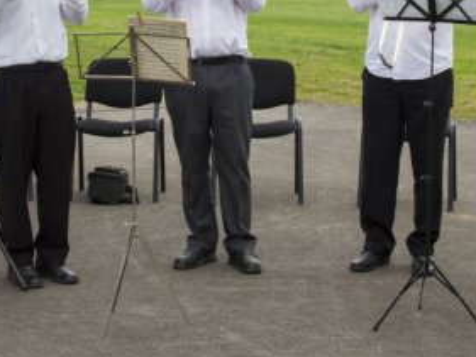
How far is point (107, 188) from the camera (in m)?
7.516
